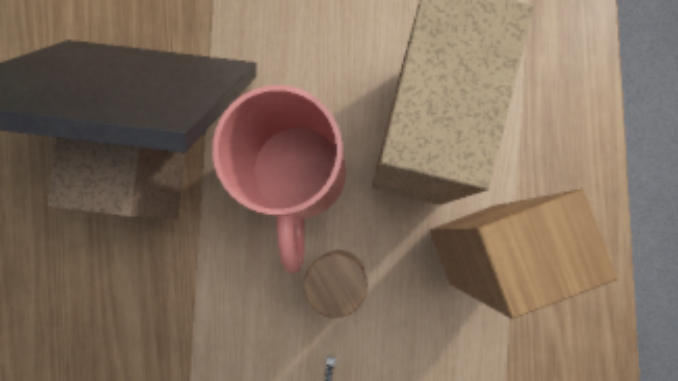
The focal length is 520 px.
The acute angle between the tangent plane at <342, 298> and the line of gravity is 90°.
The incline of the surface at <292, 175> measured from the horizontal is 0°.
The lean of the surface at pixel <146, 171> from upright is 1°.
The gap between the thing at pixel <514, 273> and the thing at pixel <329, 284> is 2.2 inches.
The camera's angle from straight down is 5°.
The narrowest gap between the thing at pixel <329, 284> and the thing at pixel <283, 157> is 0.2 inches.
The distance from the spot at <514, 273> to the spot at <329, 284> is 5.1 inches.
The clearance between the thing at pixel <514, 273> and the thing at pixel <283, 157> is 2.9 inches.
